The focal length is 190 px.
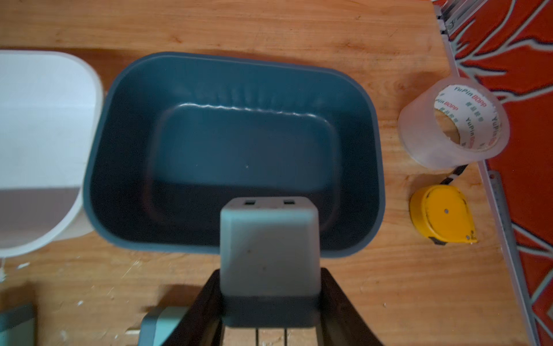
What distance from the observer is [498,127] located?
218 mm

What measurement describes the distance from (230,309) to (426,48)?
402 mm

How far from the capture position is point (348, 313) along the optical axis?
0.066 metres

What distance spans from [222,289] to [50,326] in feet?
0.766

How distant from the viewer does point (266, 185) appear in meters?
0.224

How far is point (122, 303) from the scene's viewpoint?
0.622 ft

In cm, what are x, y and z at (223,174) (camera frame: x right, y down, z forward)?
(-5.4, 0.6, 22.3)

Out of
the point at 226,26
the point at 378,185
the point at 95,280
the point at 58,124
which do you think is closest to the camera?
the point at 378,185

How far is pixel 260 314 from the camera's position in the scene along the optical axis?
7.5 centimetres

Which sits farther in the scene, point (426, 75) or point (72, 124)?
point (426, 75)

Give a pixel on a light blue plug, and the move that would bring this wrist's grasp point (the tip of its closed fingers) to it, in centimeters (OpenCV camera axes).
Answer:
(270, 239), offset (-0.1, -2.4, -1.9)

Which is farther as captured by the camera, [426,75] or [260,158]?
[426,75]

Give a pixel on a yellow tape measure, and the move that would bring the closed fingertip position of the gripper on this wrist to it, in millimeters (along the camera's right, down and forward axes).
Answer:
[441, 214], offset (189, -4, 118)

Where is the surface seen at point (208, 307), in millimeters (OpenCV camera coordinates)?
(-22, 47, 70)

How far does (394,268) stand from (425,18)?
358mm

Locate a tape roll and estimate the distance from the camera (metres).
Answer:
(452, 125), 0.266 metres

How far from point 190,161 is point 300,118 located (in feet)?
0.467

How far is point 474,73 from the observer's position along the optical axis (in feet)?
1.064

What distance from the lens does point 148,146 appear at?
215mm

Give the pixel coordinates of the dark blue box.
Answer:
(98, 144)

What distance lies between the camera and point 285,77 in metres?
0.200
